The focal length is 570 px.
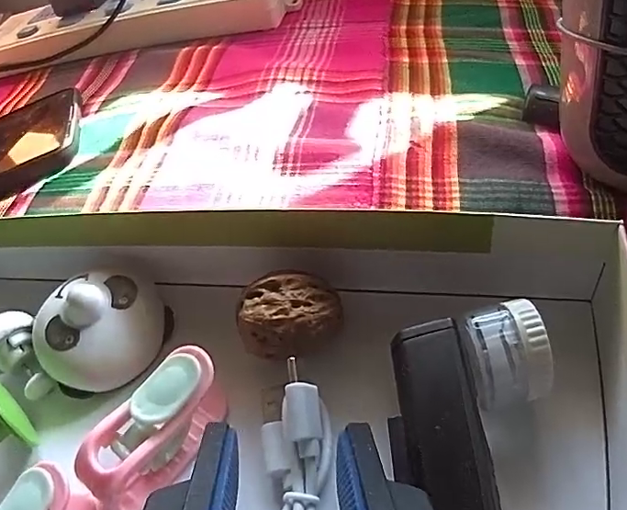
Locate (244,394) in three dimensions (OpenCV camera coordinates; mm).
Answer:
(-20, 41, 161)

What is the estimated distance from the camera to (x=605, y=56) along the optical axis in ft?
0.513

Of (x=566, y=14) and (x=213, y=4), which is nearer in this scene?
(x=566, y=14)

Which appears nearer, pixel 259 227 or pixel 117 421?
pixel 117 421

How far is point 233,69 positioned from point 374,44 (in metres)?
0.078

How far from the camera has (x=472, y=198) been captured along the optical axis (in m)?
0.203

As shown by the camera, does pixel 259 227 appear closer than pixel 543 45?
Yes

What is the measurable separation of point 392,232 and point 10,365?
0.128 m

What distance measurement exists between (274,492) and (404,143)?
14.9 cm

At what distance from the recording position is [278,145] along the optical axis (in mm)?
238

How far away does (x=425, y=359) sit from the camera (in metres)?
0.132

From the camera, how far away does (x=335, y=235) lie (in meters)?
0.162

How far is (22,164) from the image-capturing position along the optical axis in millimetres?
253

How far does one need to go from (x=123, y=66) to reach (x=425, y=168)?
218 millimetres

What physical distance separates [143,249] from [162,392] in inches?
2.30

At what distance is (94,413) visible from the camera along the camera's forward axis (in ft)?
0.535

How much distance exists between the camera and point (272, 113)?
0.849ft

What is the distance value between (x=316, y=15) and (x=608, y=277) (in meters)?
0.260

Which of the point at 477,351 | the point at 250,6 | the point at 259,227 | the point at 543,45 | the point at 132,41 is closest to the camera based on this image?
the point at 477,351

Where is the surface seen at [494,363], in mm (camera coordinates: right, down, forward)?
(44, 25, 129)

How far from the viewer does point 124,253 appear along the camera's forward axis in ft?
0.604

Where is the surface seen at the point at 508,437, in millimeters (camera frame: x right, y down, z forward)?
(53, 48, 139)

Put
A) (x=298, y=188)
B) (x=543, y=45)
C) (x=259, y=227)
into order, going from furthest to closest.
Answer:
1. (x=543, y=45)
2. (x=298, y=188)
3. (x=259, y=227)
